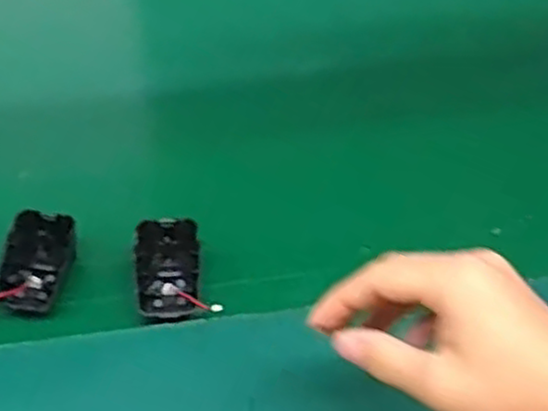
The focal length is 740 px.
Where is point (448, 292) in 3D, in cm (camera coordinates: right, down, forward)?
(7.7, 3.9, 32.2)

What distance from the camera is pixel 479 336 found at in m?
0.310

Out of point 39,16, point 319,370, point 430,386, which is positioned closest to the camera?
point 430,386

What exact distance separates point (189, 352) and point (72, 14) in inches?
18.54

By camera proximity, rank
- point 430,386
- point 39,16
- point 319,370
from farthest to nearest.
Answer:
1. point 39,16
2. point 319,370
3. point 430,386

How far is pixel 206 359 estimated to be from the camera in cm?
49.9

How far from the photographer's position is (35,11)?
2.675 ft

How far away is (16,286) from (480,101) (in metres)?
0.541

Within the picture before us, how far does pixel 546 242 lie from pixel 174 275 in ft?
1.450

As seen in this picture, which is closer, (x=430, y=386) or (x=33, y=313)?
(x=430, y=386)

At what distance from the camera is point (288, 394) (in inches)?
19.00

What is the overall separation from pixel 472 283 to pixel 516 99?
1.789ft

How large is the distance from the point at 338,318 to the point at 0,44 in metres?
0.588

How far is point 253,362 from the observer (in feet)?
1.625

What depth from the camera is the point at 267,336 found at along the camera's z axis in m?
0.500

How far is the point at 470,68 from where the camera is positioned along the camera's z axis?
0.826 meters

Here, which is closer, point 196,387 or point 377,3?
point 196,387

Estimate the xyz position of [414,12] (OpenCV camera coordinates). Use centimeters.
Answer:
(16.1, -22.1, 85.2)

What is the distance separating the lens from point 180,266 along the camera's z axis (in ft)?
1.717

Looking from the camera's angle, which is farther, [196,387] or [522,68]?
[522,68]

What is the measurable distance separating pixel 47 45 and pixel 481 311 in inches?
24.69

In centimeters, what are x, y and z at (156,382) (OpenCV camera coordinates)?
(-7.9, 12.0, 49.4)

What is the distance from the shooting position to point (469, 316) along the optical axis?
31.4cm
